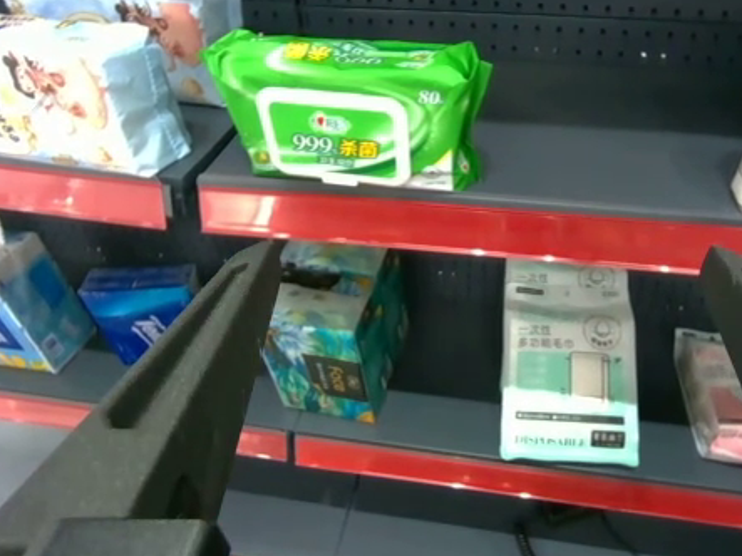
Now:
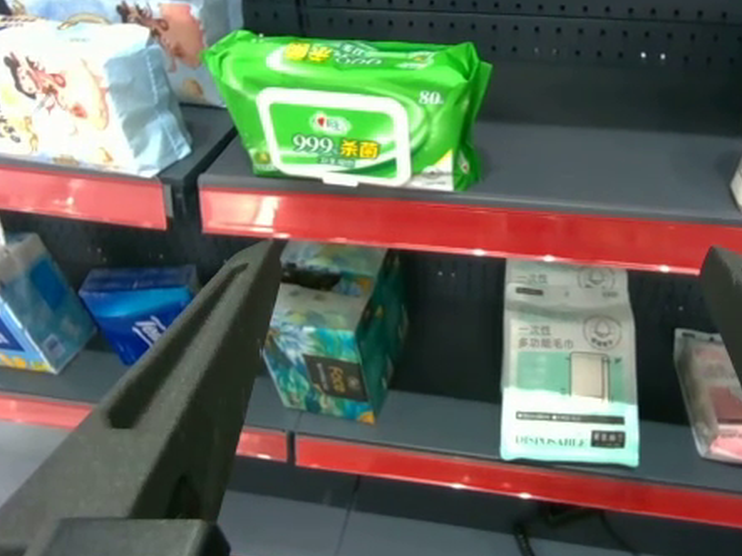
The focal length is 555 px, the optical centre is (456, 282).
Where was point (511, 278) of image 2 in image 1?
[511, 278]
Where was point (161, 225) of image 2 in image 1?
[160, 224]
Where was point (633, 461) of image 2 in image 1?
[633, 461]
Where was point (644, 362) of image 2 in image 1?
[644, 362]
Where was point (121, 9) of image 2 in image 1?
[120, 8]
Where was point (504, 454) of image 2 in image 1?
[505, 454]
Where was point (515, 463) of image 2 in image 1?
[515, 462]
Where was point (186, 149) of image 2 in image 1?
[185, 149]
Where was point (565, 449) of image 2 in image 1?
[565, 449]
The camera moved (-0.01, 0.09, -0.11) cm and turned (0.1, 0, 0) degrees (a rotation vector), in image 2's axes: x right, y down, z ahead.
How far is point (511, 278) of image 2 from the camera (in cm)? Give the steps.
Same point in image 1: (511, 278)
Lens distortion: small
Without the rotation = (511, 278) rotated by (-0.1, 0, 0) degrees = (511, 279)
Shift in y = 279 - 278 = 1 px, too small to triangulate
Depth ≈ 76.2 cm
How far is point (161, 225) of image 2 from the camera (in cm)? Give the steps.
Same point in image 1: (160, 224)
Lens distortion: small
Without the rotation = (160, 224) rotated by (-0.1, 0, 0) degrees = (160, 225)
Shift in x = 160 - 161 = -1 px, too small to triangulate
Depth ≈ 45.9 cm
